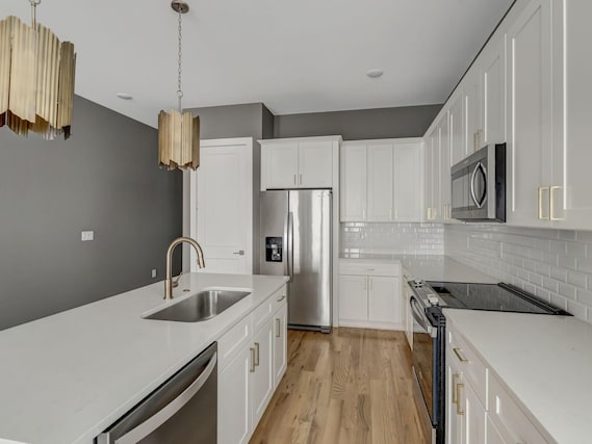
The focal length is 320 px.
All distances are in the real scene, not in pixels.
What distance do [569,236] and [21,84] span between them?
239cm

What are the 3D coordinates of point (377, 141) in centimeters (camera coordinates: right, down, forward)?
(103, -101, 399)

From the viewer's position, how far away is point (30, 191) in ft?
11.2

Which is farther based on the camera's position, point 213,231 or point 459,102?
point 213,231

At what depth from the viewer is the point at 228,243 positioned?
408 cm

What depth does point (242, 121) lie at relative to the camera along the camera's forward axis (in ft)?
13.8

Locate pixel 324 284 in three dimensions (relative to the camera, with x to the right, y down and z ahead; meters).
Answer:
(0.34, 0.76, 3.83)

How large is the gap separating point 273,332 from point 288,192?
2026 mm

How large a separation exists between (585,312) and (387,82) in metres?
2.84

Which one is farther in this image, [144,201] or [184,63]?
[144,201]

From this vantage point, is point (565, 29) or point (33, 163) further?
point (33, 163)

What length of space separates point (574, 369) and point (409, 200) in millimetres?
3064

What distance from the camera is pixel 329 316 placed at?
380 centimetres

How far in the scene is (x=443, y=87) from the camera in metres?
3.61

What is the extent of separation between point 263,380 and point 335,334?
184 centimetres

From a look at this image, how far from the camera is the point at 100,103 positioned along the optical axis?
13.7ft

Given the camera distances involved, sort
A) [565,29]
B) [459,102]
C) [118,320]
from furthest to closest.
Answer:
[459,102] > [118,320] > [565,29]

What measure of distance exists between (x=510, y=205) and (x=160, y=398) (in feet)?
5.50

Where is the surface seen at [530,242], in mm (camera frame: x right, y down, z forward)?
(1472, 131, 1974)

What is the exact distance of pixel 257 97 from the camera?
3.94 meters

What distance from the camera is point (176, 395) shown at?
106 centimetres

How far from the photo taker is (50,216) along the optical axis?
3602 mm

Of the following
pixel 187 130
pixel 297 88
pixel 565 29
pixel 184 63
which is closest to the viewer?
pixel 565 29
